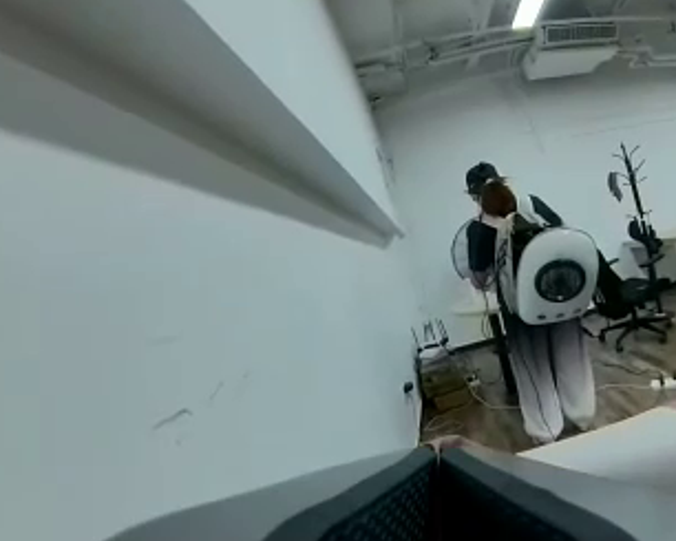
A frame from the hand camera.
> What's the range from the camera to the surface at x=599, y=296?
2.09m
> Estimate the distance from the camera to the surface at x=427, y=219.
3.50m
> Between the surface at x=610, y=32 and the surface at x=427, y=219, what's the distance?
2.82m
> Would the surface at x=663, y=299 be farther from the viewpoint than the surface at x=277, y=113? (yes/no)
yes
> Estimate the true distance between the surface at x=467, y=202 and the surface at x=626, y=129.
2.20m
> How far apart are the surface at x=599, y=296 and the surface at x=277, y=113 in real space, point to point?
2.63m
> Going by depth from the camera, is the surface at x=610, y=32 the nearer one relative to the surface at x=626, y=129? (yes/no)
yes
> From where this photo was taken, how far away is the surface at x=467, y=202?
3.37m
